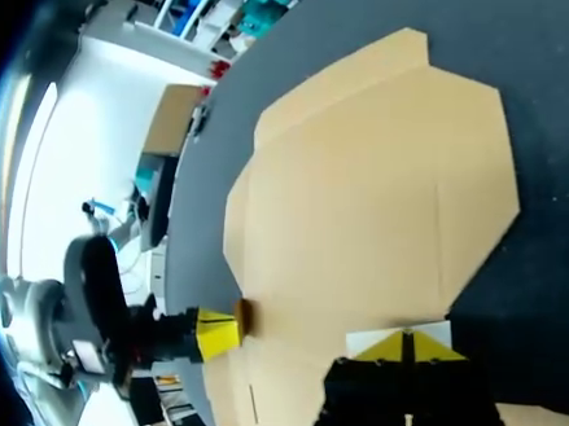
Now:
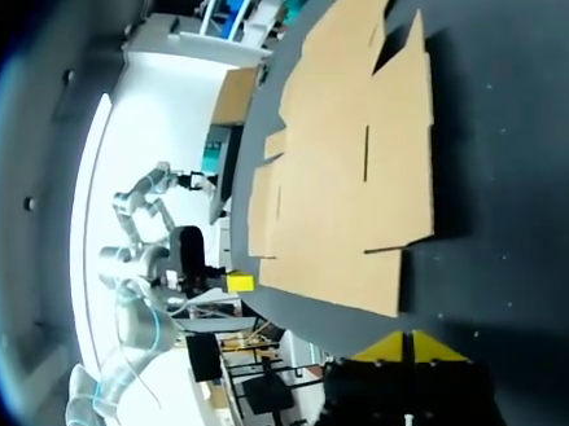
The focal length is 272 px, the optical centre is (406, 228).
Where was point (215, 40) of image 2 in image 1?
[167, 36]
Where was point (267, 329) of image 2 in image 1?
hidden
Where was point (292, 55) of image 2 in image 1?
[238, 125]
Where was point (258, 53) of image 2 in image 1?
[206, 57]
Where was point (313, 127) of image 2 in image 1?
[305, 367]
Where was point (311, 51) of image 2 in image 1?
[272, 158]
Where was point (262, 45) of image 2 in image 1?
[212, 49]
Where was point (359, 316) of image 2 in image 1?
out of view
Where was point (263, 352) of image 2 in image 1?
hidden
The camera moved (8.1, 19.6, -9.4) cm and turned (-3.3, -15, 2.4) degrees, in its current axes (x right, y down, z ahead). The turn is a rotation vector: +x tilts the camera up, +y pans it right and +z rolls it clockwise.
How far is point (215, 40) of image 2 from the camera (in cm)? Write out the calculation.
Match in image 1: (167, 36)
Lens distortion: too large to triangulate
Depth ≈ 213.7 cm
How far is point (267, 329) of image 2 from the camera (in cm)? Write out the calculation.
Match in image 1: hidden, so can't triangulate
Depth ≈ 151.1 cm
